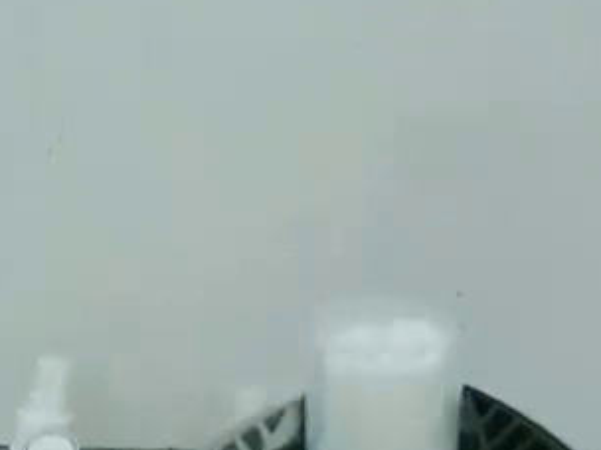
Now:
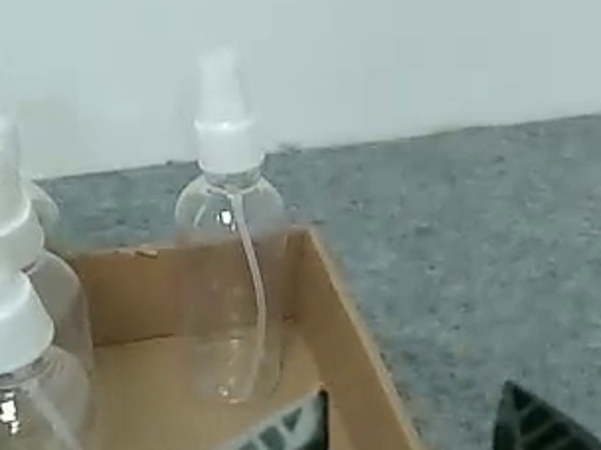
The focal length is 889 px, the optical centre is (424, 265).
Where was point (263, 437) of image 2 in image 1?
on the gripper
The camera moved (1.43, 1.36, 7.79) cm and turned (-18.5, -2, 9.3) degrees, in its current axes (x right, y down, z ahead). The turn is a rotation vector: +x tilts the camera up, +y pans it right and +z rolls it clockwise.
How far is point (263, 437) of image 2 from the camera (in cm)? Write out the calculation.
Match in image 1: it moves with the camera, so can't triangulate
Estimated depth ≈ 11.6 cm
